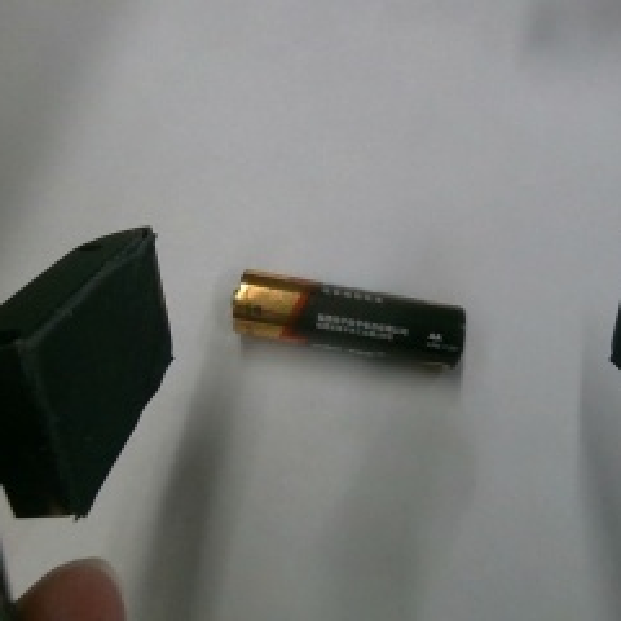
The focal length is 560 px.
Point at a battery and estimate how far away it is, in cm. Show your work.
Location: (348, 322)
Edges: (233, 299), (464, 341)
Size in pixels = √((464 - 233)² + (341 - 299)²) = 235 px
Actual size ≈ 4.9 cm
Depth = focal length × actual size / size in pixels = 560 × 4.9 / 235 = 11.7 cm
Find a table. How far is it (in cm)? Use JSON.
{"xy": [355, 117], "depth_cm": 15.0}
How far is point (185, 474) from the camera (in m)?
0.109
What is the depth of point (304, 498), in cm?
11.0
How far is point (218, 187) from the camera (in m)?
0.136
